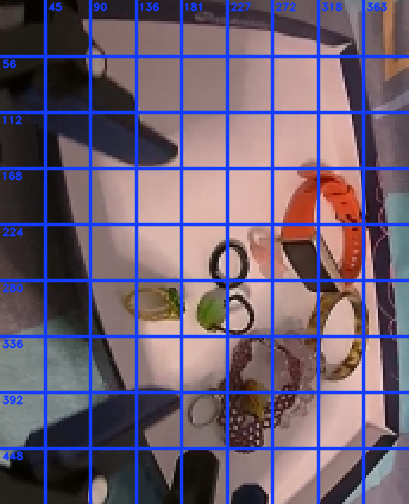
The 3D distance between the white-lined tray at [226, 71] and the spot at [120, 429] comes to 17 centimeters.
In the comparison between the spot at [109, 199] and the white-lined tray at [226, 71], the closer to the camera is the spot at [109, 199].
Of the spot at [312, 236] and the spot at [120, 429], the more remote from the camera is the spot at [312, 236].
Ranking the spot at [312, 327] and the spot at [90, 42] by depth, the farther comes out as the spot at [312, 327].
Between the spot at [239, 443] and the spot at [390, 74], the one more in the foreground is the spot at [239, 443].
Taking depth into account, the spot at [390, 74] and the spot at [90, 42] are 28 centimeters apart.
